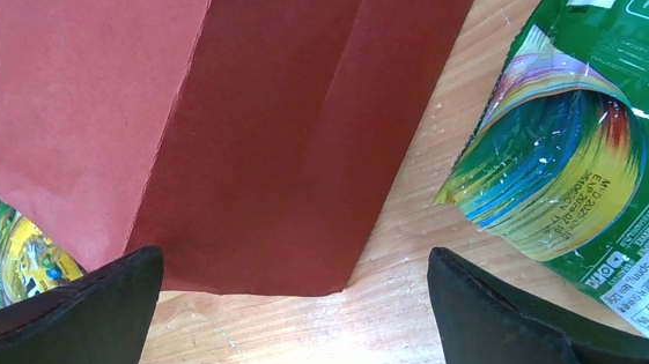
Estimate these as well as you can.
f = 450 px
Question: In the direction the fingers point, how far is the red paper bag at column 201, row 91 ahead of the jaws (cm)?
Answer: 2.8 centimeters

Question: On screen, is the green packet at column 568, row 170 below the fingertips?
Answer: no

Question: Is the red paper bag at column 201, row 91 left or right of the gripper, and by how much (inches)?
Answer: 1.0 inches to the left

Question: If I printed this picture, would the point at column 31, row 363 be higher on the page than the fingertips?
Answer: no

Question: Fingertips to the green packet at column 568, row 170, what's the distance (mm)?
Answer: 90 millimeters

